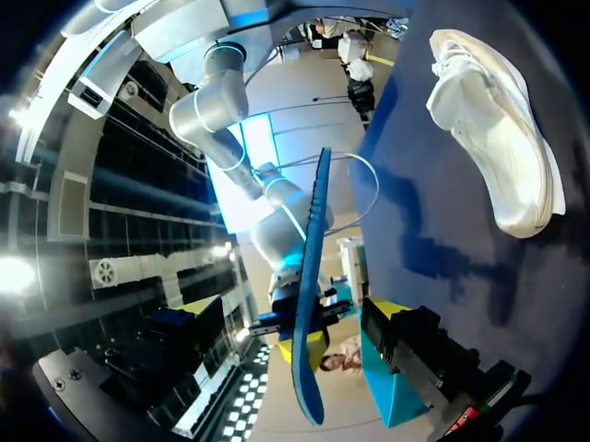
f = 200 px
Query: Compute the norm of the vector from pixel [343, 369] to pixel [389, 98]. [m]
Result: 2.06m
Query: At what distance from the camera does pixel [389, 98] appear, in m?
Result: 0.40m
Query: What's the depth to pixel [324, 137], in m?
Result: 2.13m
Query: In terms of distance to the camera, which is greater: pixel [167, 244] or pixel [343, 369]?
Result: pixel [167, 244]
